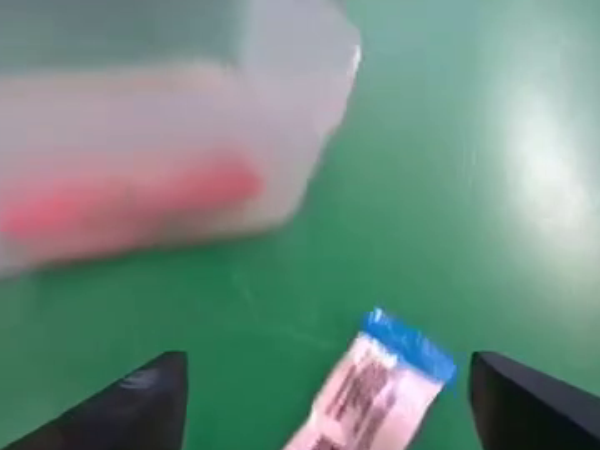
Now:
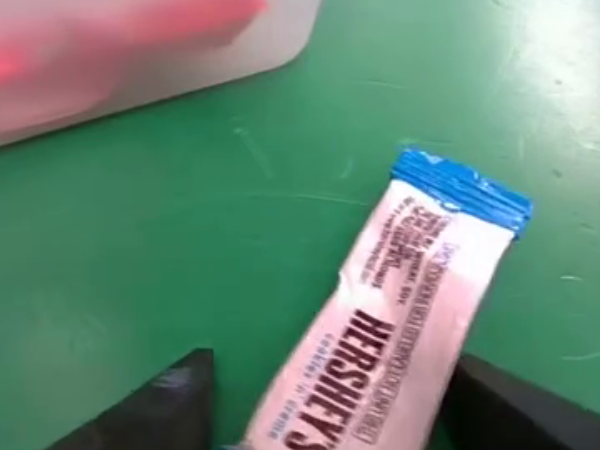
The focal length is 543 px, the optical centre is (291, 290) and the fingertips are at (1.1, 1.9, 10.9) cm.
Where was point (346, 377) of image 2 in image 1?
out of view
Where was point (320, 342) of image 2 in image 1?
out of view
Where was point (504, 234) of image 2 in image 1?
[433, 389]
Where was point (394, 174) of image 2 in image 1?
[359, 329]
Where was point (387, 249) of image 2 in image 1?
[348, 390]
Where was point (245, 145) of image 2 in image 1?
[240, 288]
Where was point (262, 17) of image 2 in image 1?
[262, 193]
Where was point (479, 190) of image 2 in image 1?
[419, 349]
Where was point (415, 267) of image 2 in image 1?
[367, 407]
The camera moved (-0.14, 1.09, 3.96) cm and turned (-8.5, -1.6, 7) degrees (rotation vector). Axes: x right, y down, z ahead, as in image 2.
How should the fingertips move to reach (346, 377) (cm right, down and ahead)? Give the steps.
Same point in image 1: out of view, so can't triangulate
Estimated depth: about 10.0 cm
Right of the camera = (x - centre x) * depth / focal length = (346 - 291) * 10.0 / 543 = 1.0 cm
Down from the camera = (y - centre y) * depth / focal length = (377 - 290) * 10.0 / 543 = 1.6 cm
Offset = (right, down, depth) - fingertips = (1.0, 1.6, 10.0) - (1.1, 1.9, 10.9) = (-0.1, -0.3, -0.9) cm
Between the fingers? yes
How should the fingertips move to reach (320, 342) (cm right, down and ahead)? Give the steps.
Same point in image 1: out of view, so can't triangulate
Estimated depth: about 10.4 cm
Right of the camera = (x - centre x) * depth / focal length = (320 - 291) * 10.4 / 543 = 0.6 cm
Down from the camera = (y - centre y) * depth / focal length = (342 - 290) * 10.4 / 543 = 1.0 cm
Offset = (right, down, depth) - fingertips = (0.6, 1.0, 10.4) - (1.1, 1.9, 10.9) = (-0.5, -0.9, -0.5) cm
Between the fingers? yes
